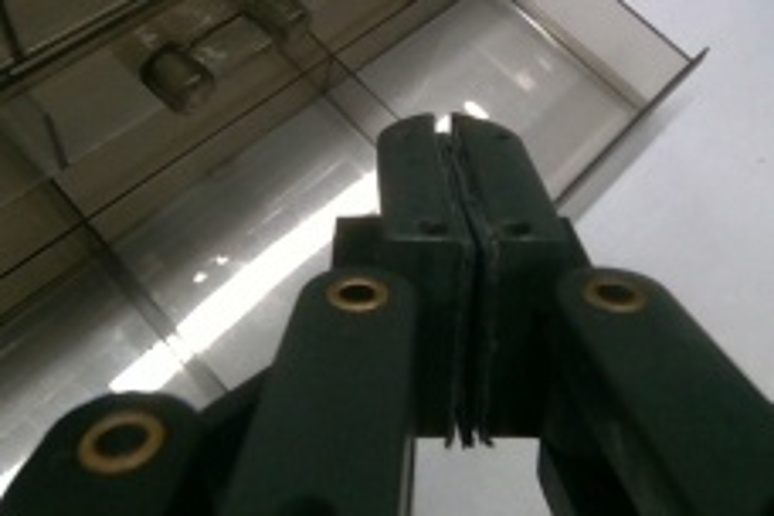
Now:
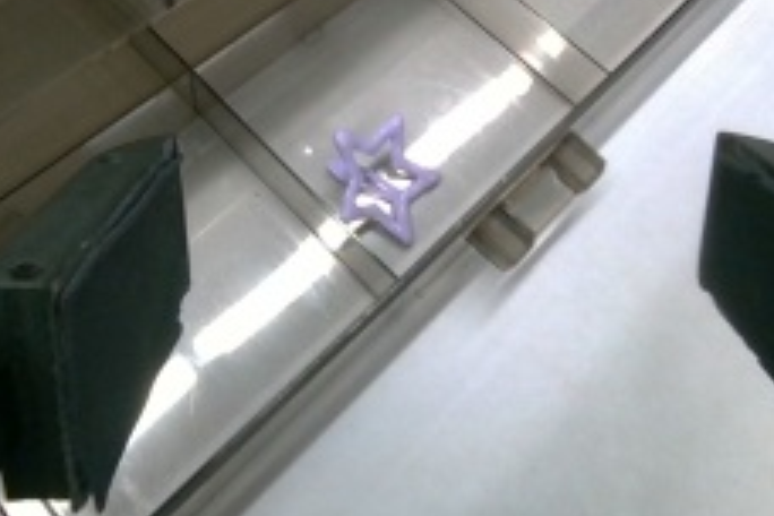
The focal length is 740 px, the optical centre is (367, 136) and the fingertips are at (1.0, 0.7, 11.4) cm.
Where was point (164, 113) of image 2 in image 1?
[56, 259]
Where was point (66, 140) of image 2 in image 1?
out of view
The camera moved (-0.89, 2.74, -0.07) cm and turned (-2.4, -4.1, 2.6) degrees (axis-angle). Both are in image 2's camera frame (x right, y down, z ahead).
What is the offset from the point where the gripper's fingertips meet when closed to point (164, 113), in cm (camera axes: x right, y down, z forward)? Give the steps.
Same point in image 1: (56, 259)
Lens distortion: small
Without the rotation = (56, 259) rotated by (2.4, 4.1, -2.6) degrees = (123, 237)
Shift in y = 237 - 113 = 124 px
Pixels from centre = 237 - 136 = 101 px
Depth = (focal length · move down - pixels from centre · move ahead) / shift = (740 · 2.74 - 101 · (-0.07)) / 124 = (2027.6 - (-7.07)) / 124 = 2034.67 / 124 = 16.4 cm
Right of the camera = (x - centre x) · depth / focal length = (164 - 367) · 16.4 / 740 = -4.5 cm
Down from the camera = (y - centre y) · depth / focal length = (113 - 136) · 16.4 / 740 = -0.5 cm
Offset = (right, down, depth) - fingertips = (-4.5, -0.5, 16.4) - (1.0, 0.7, 11.4) = (-5.5, -1.2, 5.0) cm
Would closing now pinch that exact spot? no
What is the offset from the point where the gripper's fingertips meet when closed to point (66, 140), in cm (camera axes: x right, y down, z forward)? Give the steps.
Same point in image 1: out of view, so can't triangulate
Estimated depth ≈ 14.9 cm
Right of the camera = (x - centre x) · depth / focal length = (66 - 367) · 14.9 / 740 = -6.1 cm
Down from the camera = (y - centre y) · depth / focal length = (140 - 136) · 14.9 / 740 = 0.1 cm
Offset = (right, down, depth) - fingertips = (-6.1, 0.1, 14.9) - (1.0, 0.7, 11.4) = (-7.1, -0.6, 3.5) cm
Would closing now pinch that exact spot? no
